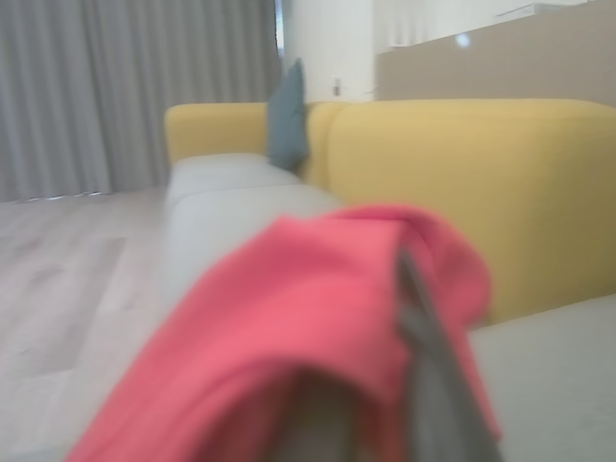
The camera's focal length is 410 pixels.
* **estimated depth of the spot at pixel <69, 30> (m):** 3.22
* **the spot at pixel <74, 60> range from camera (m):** 3.28
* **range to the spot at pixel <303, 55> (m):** 2.97
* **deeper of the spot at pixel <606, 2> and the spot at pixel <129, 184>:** spot at pixel <129, 184>
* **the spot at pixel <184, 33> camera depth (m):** 3.43
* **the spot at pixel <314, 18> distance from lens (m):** 2.62
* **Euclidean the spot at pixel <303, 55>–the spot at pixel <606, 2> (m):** 2.46
